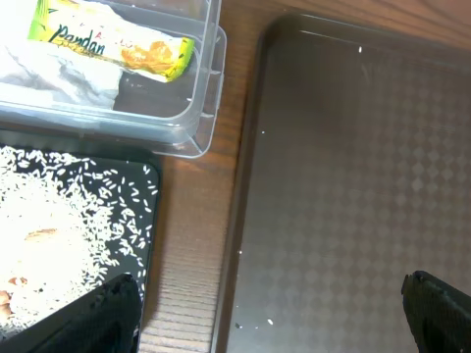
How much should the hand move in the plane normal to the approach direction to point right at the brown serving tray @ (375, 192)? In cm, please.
11.2 centimetres to the right / 9.0 centimetres down.
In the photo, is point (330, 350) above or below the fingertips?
Below.
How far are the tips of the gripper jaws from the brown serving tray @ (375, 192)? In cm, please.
Approximately 26.7 centimetres.
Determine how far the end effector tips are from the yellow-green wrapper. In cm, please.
Approximately 30.9 centimetres.
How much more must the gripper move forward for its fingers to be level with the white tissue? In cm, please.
Approximately 20.9 centimetres.
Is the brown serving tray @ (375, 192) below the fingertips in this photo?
No.
